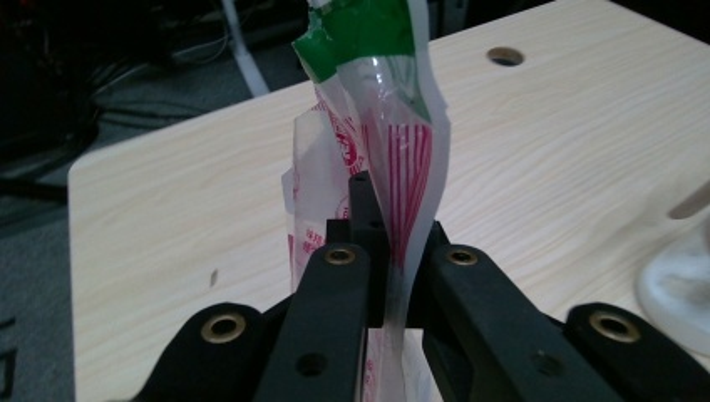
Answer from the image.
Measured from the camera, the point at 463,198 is 35 centimeters away.
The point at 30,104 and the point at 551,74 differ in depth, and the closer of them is the point at 551,74.
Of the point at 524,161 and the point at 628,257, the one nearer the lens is the point at 628,257.
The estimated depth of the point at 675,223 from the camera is 33 centimeters.
